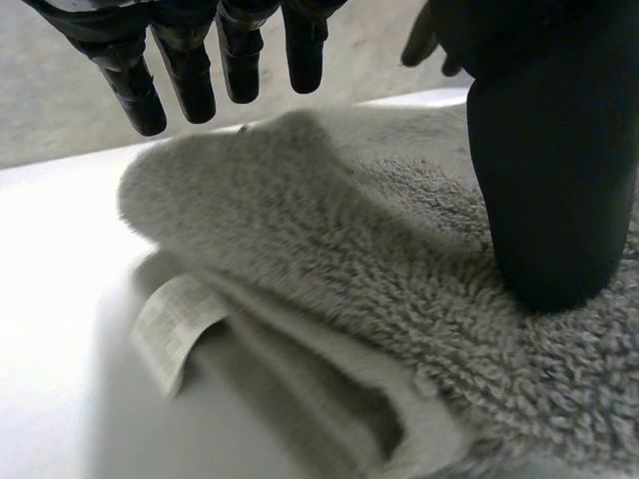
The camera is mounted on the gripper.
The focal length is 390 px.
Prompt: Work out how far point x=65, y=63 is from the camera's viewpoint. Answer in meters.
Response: 0.529m from the camera.

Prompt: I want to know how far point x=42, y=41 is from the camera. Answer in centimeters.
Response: It's roughly 50.9cm from the lens.

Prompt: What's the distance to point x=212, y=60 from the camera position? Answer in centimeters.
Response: Approximately 62.0cm.

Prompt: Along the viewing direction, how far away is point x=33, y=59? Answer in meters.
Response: The depth is 0.511m.

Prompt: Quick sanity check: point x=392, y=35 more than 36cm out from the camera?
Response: yep

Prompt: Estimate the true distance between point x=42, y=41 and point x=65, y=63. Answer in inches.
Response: About 1.3in.

